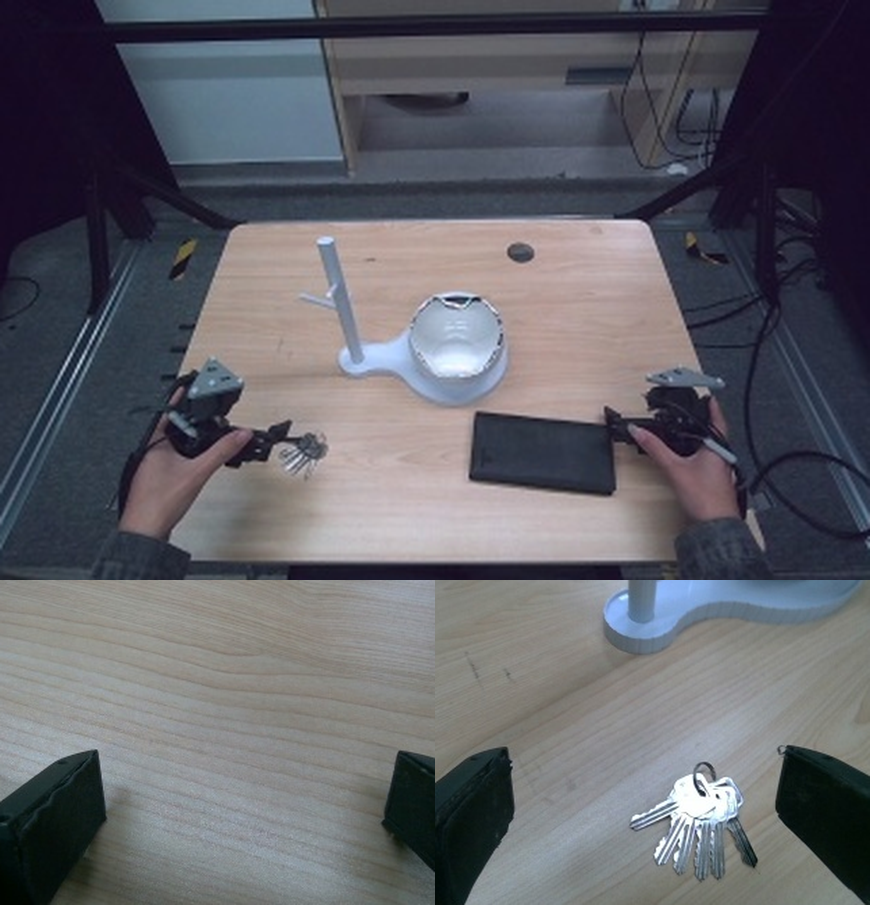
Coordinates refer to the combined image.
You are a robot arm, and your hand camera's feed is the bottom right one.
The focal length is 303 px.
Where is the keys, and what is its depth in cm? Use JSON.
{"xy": [695, 819], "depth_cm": 17.7}
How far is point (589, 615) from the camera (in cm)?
24.9
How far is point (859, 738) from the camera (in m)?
0.198
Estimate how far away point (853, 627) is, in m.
0.241
